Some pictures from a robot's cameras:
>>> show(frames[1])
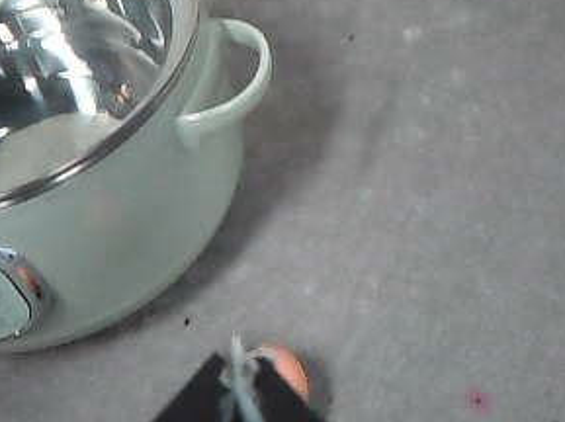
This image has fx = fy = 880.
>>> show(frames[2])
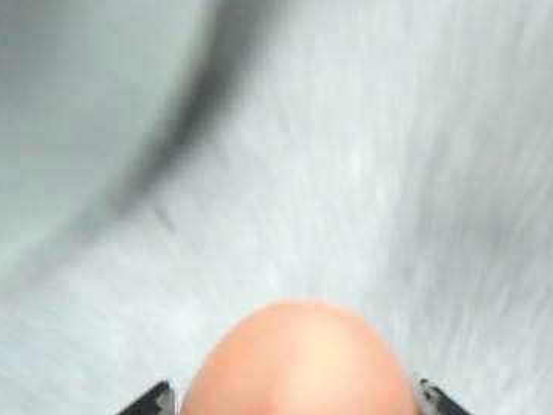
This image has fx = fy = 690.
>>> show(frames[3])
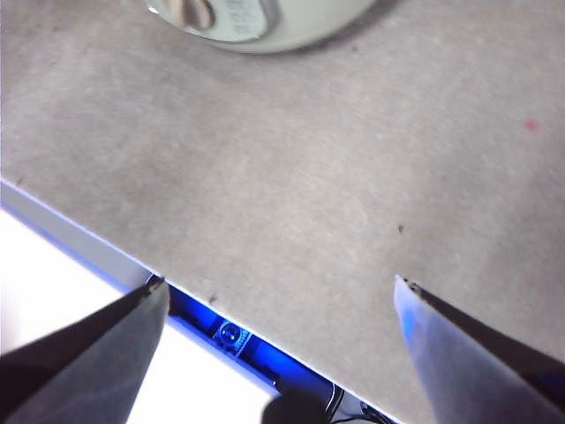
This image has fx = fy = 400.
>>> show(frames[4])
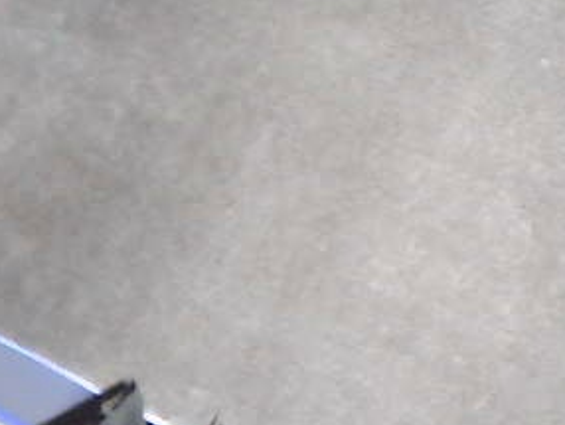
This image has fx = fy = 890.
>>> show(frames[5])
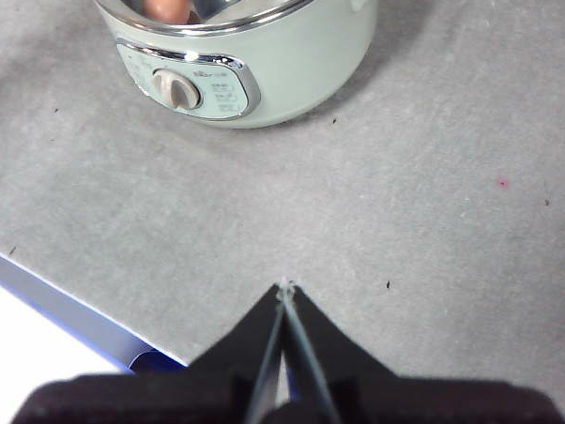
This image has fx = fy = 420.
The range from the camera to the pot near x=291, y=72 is 33.8 centimetres.
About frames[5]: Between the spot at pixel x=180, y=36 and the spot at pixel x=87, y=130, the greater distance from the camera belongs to the spot at pixel x=87, y=130.
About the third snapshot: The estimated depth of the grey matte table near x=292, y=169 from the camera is 34.0 centimetres.
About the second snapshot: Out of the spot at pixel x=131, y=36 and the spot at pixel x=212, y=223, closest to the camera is the spot at pixel x=131, y=36.
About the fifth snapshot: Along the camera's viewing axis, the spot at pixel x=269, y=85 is 34.1 centimetres out.
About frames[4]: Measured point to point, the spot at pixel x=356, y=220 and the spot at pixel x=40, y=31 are 17.0 centimetres apart.
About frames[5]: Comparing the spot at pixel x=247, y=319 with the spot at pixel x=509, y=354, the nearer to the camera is the spot at pixel x=247, y=319.
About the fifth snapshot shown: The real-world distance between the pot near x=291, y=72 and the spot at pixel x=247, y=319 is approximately 27.2 centimetres.
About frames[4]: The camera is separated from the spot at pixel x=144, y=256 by 37.2 centimetres.
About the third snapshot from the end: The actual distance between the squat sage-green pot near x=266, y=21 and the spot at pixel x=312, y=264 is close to 18.7 centimetres.
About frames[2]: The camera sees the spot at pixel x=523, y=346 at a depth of 22.2 centimetres.
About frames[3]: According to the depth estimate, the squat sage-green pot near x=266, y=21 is 29.1 centimetres from the camera.
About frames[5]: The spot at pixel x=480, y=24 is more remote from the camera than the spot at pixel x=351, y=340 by 32.6 centimetres.
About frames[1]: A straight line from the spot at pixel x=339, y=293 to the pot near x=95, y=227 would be 14.4 centimetres long.
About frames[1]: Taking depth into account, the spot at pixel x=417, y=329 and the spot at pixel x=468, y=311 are 2.8 centimetres apart.
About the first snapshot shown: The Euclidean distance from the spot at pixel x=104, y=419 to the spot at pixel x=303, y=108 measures 23.2 centimetres.
